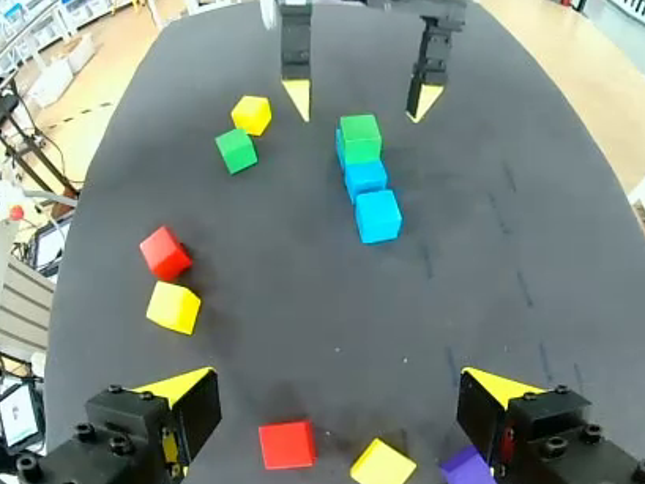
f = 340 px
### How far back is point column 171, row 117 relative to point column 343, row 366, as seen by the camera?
6.1 in

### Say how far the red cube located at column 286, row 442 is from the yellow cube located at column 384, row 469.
2.5 in

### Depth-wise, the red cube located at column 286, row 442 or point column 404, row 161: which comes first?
the red cube located at column 286, row 442

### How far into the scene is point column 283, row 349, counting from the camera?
9.4 in

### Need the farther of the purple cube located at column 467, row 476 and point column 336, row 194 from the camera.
point column 336, row 194

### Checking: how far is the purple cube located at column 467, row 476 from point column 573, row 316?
6.6 in

